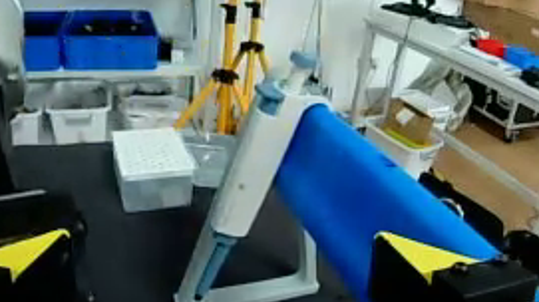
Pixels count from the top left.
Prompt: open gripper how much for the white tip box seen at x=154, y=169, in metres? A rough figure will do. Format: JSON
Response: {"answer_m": 0.11}

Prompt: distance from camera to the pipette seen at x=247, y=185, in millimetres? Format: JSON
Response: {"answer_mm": 292}

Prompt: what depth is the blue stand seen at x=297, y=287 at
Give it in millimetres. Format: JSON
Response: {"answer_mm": 437}

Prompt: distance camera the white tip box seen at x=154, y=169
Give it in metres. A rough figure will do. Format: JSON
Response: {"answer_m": 0.56}

